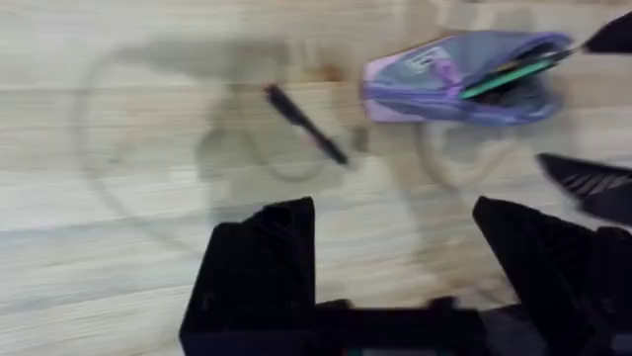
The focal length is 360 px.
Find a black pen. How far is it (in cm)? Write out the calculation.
Location: (279, 100)
Opposite edges: (266, 86), (344, 164)
Size in the image = √((344 − 266)² + (164 − 86)²) = 110 px
True size ≈ 12.9 cm
Depth = focal length × true size ÷ size in the image = 360 × 12.9 ÷ 110 = 42.2 cm
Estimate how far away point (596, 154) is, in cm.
55.9
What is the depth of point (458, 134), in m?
0.480
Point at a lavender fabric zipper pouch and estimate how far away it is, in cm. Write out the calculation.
Location: (418, 79)
Opposite edges: (464, 122), (467, 33)
Size in the image = √((467 − 464)² + (122 − 33)²) = 89 px
True size ≈ 10.0 cm
Depth = focal length × true size ÷ size in the image = 360 × 10.0 ÷ 89 = 40.4 cm
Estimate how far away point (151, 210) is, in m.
0.393
